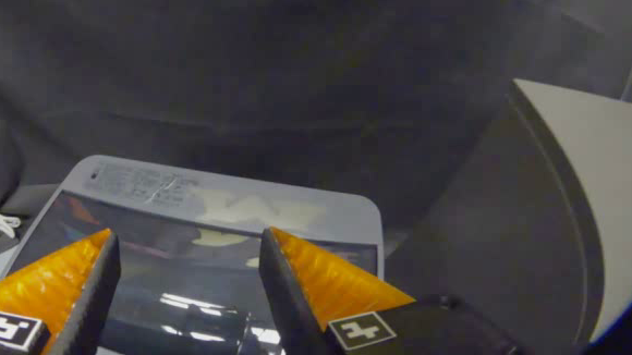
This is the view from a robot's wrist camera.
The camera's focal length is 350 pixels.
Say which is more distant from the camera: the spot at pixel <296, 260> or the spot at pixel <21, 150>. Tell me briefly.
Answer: The spot at pixel <21, 150> is deeper.
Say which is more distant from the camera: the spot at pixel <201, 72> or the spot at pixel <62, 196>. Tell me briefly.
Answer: The spot at pixel <201, 72> is deeper.
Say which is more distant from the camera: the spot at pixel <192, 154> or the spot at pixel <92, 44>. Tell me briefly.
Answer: The spot at pixel <192, 154> is deeper.
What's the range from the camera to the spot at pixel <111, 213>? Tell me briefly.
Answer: It's about 11.2 in away.
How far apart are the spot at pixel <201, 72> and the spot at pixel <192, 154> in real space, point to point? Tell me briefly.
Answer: I'd say 6.1 in.
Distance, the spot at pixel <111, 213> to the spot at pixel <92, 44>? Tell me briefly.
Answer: Best guess: 10.1 in.
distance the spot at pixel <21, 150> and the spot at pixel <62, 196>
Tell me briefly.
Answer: The distance is about 15.1 in.
